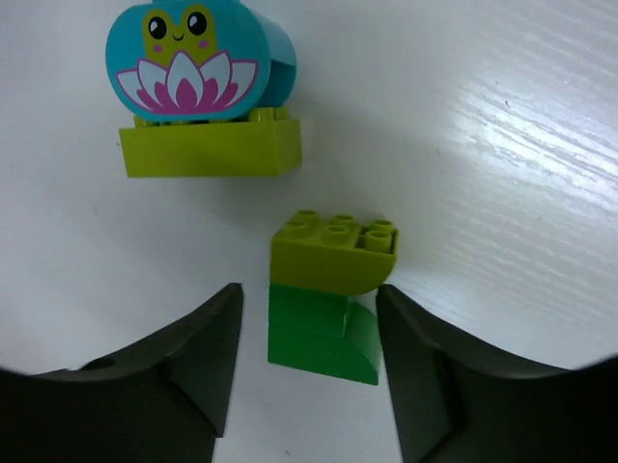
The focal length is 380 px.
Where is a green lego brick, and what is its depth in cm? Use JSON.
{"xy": [338, 256], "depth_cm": 13.3}
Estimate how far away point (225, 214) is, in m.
0.179
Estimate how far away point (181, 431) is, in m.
0.078
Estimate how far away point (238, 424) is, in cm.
22.0
